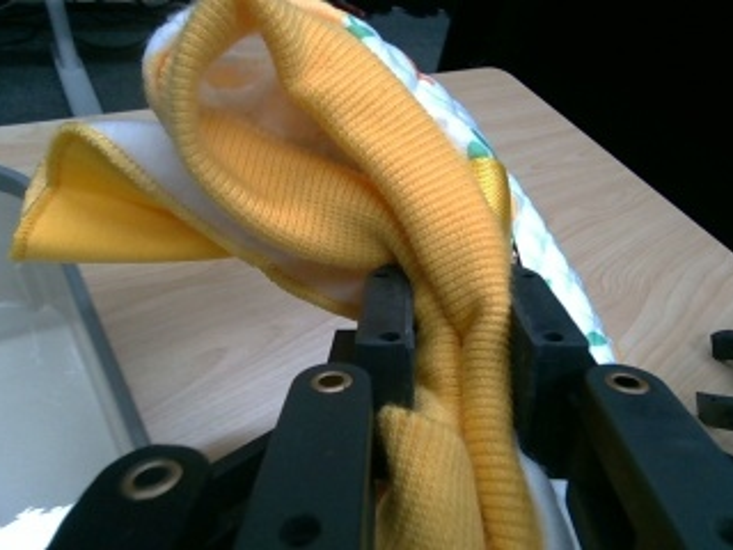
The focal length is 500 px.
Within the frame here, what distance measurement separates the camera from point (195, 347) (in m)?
0.285

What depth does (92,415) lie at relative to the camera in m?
0.247

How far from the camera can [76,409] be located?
9.74 inches

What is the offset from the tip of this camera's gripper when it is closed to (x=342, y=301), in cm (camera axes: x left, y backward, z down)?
(2.4, -1.6, -0.1)

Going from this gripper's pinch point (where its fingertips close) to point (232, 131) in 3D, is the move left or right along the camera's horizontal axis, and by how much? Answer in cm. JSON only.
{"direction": "left", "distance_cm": 4.4}

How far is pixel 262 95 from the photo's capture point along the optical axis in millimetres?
99

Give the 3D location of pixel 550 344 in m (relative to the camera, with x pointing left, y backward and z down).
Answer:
(-0.028, -0.073, 0.011)

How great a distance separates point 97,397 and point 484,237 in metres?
0.231

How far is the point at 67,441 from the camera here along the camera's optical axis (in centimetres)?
23.8

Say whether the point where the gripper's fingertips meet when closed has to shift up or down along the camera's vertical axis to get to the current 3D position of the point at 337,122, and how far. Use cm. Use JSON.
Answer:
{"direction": "up", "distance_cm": 3.5}

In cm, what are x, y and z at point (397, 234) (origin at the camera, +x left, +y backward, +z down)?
(-0.6, -9.7, -0.8)

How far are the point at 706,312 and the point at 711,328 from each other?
0.017m

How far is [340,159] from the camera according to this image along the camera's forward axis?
100 mm

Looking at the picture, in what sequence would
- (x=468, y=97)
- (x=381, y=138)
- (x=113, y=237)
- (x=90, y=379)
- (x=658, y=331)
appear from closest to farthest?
(x=381, y=138)
(x=113, y=237)
(x=90, y=379)
(x=658, y=331)
(x=468, y=97)

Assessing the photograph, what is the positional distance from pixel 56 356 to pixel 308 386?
0.794 ft

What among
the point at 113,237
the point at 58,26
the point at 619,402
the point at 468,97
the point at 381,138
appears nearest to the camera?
the point at 619,402

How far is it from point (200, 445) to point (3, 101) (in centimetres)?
142.6

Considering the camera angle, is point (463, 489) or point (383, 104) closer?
point (463, 489)

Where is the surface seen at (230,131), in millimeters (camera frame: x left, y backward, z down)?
(26, -99, -28)

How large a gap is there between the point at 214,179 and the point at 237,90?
0.019 metres

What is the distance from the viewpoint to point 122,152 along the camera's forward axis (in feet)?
0.334

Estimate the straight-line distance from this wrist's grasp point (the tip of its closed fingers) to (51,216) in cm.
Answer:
8.9

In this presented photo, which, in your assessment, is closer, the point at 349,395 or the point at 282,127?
the point at 349,395

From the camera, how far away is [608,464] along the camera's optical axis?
0.197ft

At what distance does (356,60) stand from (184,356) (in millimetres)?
230

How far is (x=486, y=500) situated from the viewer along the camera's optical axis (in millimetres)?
74

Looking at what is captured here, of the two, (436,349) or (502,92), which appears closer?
(436,349)
